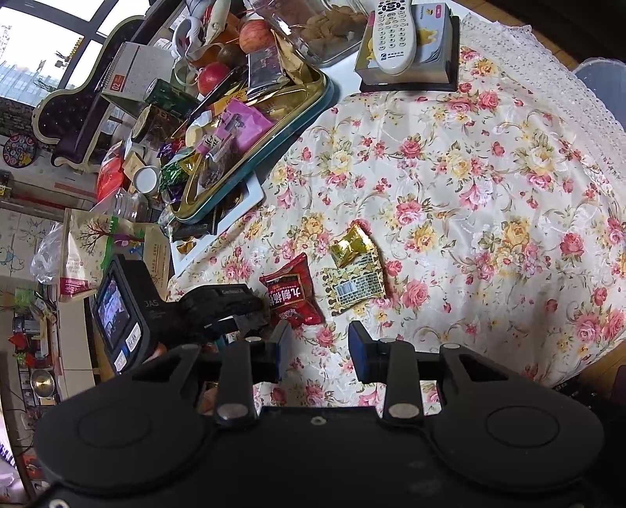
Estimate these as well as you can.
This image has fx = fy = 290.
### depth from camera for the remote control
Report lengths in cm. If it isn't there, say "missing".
The camera is separated from the remote control by 25.4 cm.

